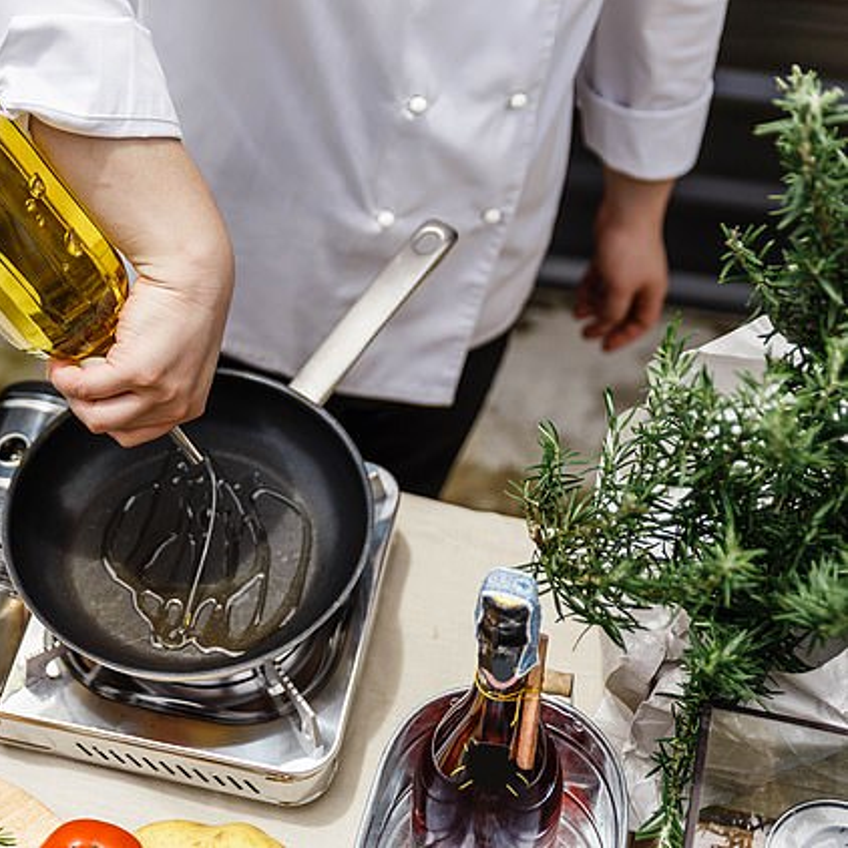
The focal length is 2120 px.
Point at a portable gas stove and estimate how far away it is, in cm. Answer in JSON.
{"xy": [105, 706], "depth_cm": 136.4}
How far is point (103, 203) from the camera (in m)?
1.27
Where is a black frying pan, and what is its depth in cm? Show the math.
Location: (238, 447)
Edge pixels: (41, 619), (451, 242)
Apparent size = √((451 − 41)² + (619 − 242)²) = 557 px
Real size ≈ 37.0 cm
Depth = focal length × real size / apparent size = 2120 × 37.0 / 557 = 140.8 cm
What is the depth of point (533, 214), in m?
1.68
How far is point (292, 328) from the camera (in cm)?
169.7
